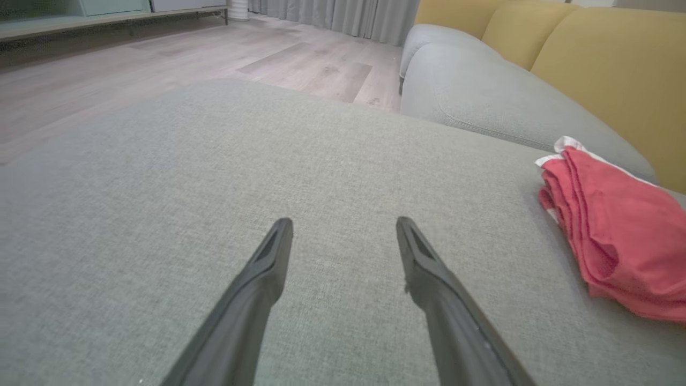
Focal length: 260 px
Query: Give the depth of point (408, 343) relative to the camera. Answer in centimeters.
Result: 14.4 cm, roughly.
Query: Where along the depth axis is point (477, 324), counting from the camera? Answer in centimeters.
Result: About 6.4 cm.
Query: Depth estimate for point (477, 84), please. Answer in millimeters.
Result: 699 mm or so.
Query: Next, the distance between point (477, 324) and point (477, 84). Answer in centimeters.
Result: Around 79.9 cm, point to point.
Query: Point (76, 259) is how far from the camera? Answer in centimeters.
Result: 15.1 cm, roughly.
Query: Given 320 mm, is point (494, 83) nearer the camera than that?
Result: No
